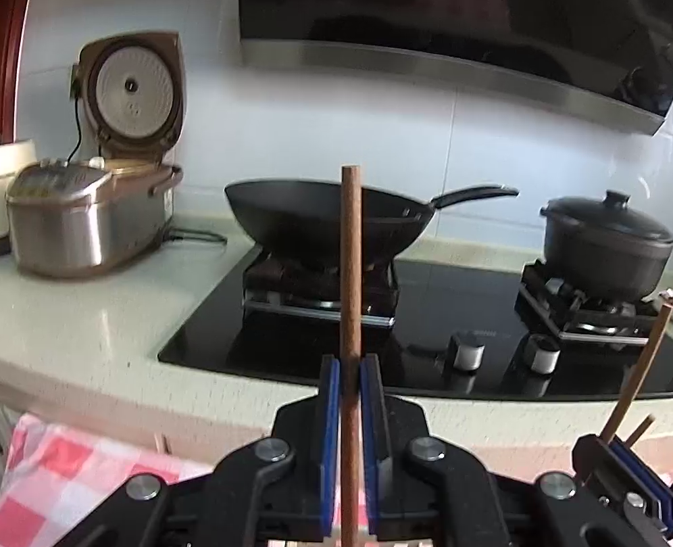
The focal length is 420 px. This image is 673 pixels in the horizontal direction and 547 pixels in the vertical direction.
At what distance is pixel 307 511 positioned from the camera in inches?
2.71

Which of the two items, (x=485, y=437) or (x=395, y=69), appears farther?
(x=395, y=69)

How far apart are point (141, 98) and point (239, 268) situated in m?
0.428

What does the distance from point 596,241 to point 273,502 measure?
598mm

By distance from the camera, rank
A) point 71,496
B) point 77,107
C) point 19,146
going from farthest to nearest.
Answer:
1. point 77,107
2. point 19,146
3. point 71,496

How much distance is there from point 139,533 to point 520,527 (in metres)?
0.068

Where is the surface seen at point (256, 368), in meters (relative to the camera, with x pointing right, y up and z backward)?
(-0.087, -0.103, -0.440)

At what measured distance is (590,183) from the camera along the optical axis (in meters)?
0.834

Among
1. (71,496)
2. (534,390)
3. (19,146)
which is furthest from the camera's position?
(19,146)

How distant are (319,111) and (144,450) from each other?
27.96 inches

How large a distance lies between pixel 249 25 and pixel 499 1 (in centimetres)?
45.1

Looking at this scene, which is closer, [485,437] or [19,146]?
[485,437]

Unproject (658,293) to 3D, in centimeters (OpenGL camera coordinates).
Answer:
(74.5, -4.9, -75.9)

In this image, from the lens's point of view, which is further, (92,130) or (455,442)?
(92,130)

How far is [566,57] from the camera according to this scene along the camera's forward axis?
622 mm

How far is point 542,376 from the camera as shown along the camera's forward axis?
46.1 cm

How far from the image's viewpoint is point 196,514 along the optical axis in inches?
2.60

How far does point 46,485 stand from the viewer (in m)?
0.326

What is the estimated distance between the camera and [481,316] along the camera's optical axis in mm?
617

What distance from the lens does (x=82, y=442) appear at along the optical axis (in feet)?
1.316

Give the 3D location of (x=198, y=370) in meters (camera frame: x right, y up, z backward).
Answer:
(-0.150, -0.104, -0.427)

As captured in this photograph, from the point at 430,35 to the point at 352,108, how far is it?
0.778 feet

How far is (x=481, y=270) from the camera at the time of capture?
2.717ft
